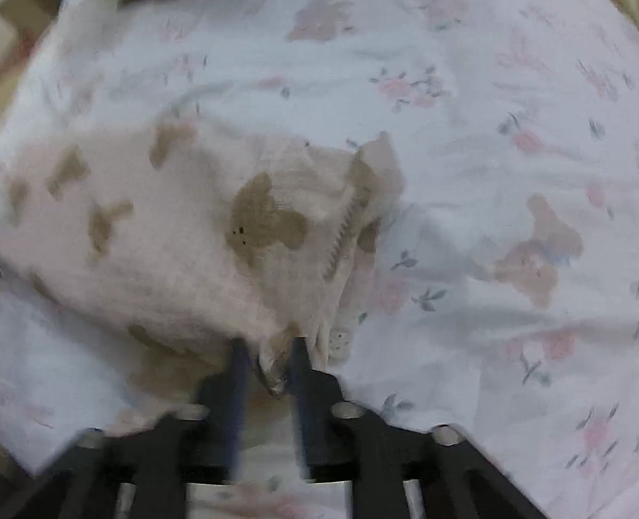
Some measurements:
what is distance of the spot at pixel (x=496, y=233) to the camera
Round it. Approx. 17 cm.
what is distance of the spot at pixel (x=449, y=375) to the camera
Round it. Approx. 16 cm.
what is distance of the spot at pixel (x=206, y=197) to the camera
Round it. Approx. 16 cm.
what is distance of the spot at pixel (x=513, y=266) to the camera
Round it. Approx. 16 cm.
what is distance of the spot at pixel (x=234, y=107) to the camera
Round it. Approx. 21 cm.
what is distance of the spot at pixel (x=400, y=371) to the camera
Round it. Approx. 16 cm.
